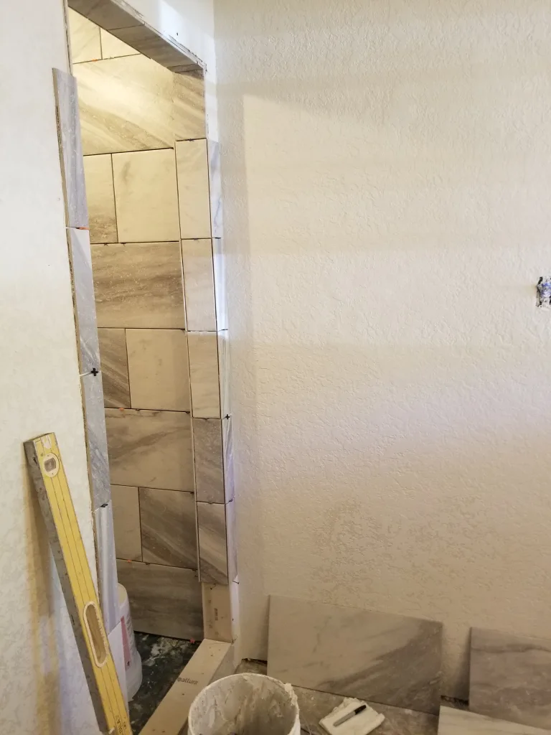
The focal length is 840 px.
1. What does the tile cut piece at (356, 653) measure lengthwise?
About 560 millimeters, I think.
